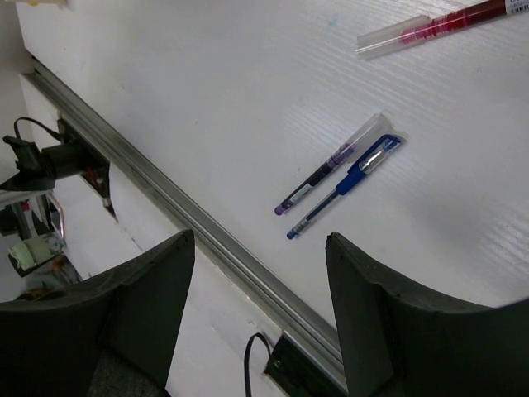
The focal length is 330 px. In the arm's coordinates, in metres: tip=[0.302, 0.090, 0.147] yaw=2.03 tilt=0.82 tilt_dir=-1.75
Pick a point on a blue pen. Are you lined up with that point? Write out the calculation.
Blue pen: at (378, 152)
Going straight down, the gripper lands at: (380, 167)
Gap right in the picture ≈ -0.001 m
Gap up in the picture ≈ 0.013 m
Picture right, in the arm's axes = (cos(yaw), sin(yaw)) = (cos(2.03), sin(2.03)) = (-0.443, 0.896)
Picture up, in the arm's axes = (-sin(yaw), cos(yaw)) = (-0.896, -0.443)
Move = gap right × picture right + gap up × picture up = -0.001 × (-0.443, 0.896) + 0.013 × (-0.896, -0.443) = (-0.011, -0.007) m
Target = tip + move = (0.302, 0.090) + (-0.011, -0.007) = (0.291, 0.083) m
Length of the move = √((-0.011)² + (-0.007)²) = 0.013 m
Lined up (within 0.02 m)? 0.013 < 0.02, so yes
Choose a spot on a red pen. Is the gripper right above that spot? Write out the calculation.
Red pen: at (408, 33)
Going straight down, the gripper lands at: (380, 167)
Gap right in the picture ≈ 0.009 m
Gap up in the picture ≈ 0.089 m
Picture right, in the arm's axes = (cos(yaw), sin(yaw)) = (cos(2.03), sin(2.03)) = (-0.443, 0.896)
Picture up, in the arm's axes = (-sin(yaw), cos(yaw)) = (-0.896, -0.443)
Move = gap right × picture right + gap up × picture up = 0.009 × (-0.443, 0.896) + 0.089 × (-0.896, -0.443) = (-0.084, -0.031) m
Target = tip + move = (0.302, 0.090) + (-0.084, -0.031) = (0.218, 0.059) m
Length of the move = √((-0.084)² + (-0.031)²) = 0.090 m
Lined up (within 0.02 m)? 0.090 ≥ 0.02, so no
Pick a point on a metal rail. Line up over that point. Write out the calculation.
Metal rail: at (309, 331)
Going straight down, the gripper lands at: (380, 167)
Gap right in the picture ≈ -0.058 m
Gap up in the picture ≈ -0.214 m
Picture right, in the arm's axes = (cos(yaw), sin(yaw)) = (cos(2.03), sin(2.03)) = (-0.443, 0.896)
Picture up, in the arm's axes = (-sin(yaw), cos(yaw)) = (-0.896, -0.443)
Move = gap right × picture right + gap up × picture up = -0.058 × (-0.443, 0.896) + (-0.214) × (-0.896, -0.443) = (0.217, 0.043) m
Target = tip + move = (0.302, 0.090) + (0.217, 0.043) = (0.519, 0.133) m
Length of the move = √(0.217² + 0.043²) = 0.221 m
Lined up to begin with (within 0.02 m)? 0.221 ≥ 0.02, so no
